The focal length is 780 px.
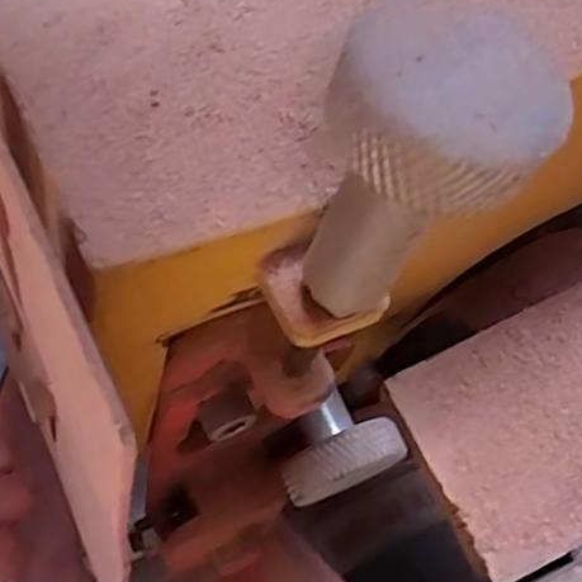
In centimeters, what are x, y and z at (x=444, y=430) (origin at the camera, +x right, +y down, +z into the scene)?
(3.8, 3.4, 19.2)

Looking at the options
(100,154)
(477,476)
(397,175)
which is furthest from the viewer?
(477,476)

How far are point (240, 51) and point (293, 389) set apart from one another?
0.223 feet

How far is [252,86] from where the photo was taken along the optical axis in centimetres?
13.8

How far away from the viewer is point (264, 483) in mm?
217

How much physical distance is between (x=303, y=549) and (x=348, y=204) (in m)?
0.169

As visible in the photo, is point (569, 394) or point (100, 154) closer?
point (100, 154)

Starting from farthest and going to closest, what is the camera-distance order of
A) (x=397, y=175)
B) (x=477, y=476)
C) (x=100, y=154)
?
(x=477, y=476) → (x=100, y=154) → (x=397, y=175)

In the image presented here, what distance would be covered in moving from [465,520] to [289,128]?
0.104 meters

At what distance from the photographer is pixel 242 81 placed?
0.139 metres

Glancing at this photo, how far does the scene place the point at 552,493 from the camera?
7.31 inches

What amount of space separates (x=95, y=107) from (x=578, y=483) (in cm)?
13.9

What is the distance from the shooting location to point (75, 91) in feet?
0.432

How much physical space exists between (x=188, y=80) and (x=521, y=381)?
11.2 cm

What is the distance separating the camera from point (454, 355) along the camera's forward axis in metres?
0.200

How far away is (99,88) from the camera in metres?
0.133

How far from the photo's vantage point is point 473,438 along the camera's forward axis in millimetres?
192

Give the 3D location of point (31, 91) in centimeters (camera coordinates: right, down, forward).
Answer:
(-4.4, -3.4, 13.0)

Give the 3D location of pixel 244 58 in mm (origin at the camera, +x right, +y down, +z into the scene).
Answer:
(-9, -42, 141)

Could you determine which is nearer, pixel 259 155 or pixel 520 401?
pixel 259 155

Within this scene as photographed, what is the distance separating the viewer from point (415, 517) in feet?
1.497

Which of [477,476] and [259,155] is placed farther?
[477,476]
